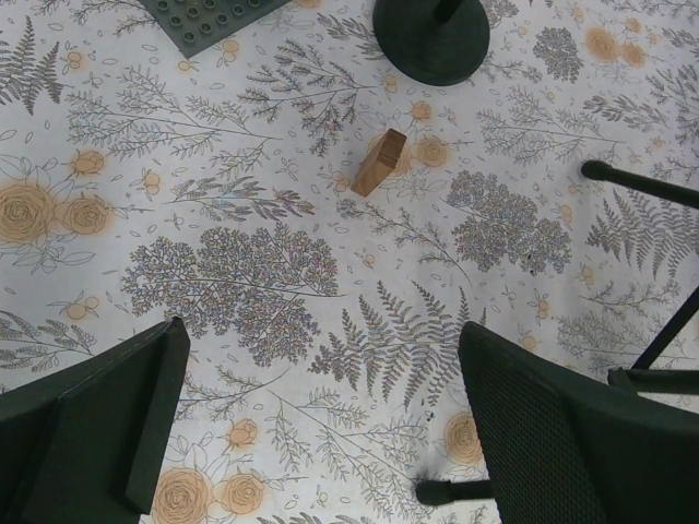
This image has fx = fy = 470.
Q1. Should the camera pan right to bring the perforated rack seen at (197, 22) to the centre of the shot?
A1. no

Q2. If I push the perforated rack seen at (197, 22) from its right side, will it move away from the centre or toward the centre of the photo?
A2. away from the centre

